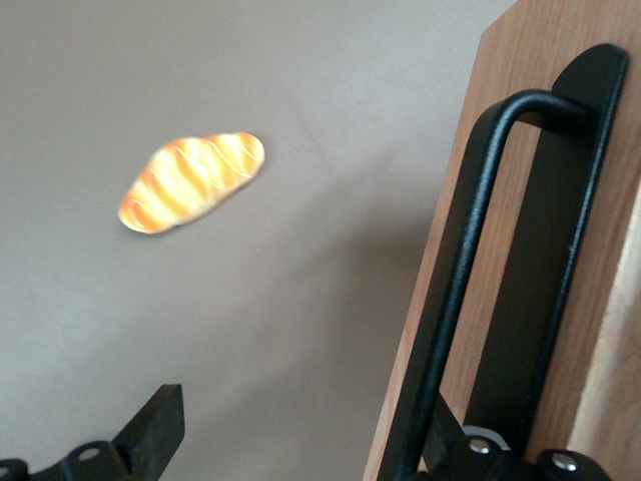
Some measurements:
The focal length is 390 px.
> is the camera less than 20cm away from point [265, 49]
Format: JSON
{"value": false}
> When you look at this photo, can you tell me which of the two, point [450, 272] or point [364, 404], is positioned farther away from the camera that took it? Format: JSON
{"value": "point [364, 404]"}
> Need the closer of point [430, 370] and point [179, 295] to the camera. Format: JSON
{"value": "point [430, 370]"}
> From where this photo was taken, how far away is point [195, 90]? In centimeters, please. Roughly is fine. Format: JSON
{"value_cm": 35}
